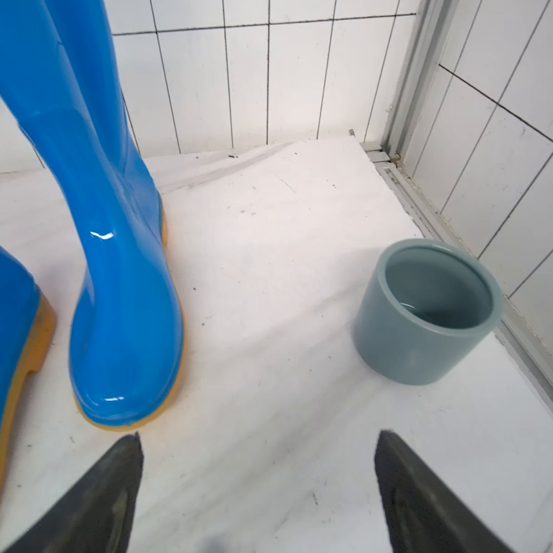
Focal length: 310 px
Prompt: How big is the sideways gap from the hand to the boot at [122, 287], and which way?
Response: 93mm left.

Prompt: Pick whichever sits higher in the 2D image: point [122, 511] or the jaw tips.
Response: The jaw tips.

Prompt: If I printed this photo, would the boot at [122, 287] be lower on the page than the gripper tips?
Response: No.

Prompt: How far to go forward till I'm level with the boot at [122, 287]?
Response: 120mm.

